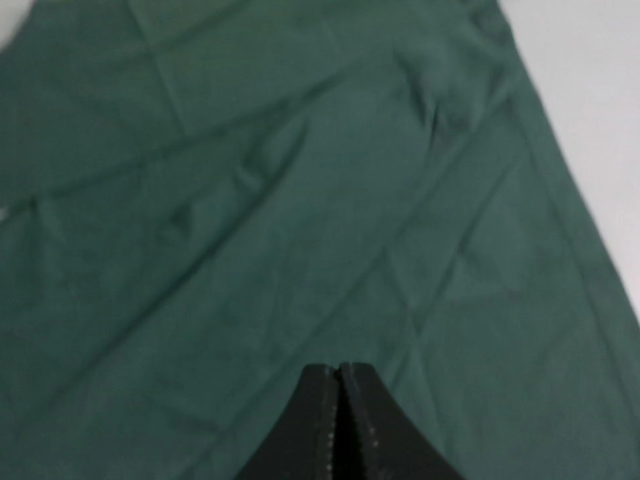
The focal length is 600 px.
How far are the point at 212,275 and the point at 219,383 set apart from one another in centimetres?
7.7

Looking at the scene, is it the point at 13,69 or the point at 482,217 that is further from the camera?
the point at 13,69

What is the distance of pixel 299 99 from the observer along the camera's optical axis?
476mm

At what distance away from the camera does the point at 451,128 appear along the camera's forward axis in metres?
0.448

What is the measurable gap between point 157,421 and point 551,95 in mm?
362

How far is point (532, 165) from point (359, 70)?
150mm

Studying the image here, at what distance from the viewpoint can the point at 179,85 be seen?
0.492 metres

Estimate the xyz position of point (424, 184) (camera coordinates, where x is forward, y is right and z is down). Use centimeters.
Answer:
(43.7, 7.5, -4.0)

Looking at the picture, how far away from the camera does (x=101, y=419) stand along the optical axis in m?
0.413

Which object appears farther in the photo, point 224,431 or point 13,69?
point 13,69

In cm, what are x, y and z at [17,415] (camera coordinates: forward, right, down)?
(41.8, -21.0, 12.1)

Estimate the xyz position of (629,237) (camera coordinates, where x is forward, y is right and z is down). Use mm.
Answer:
(404, 206, -2)

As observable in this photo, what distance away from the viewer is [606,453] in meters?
0.366

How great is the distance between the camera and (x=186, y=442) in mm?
404

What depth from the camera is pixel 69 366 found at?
0.433 meters

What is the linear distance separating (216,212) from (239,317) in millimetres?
83

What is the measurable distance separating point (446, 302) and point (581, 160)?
0.455 feet

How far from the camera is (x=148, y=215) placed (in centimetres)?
46.0

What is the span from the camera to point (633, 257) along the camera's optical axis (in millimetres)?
400

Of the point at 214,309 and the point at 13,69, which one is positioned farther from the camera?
the point at 13,69

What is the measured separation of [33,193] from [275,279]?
0.695 feet
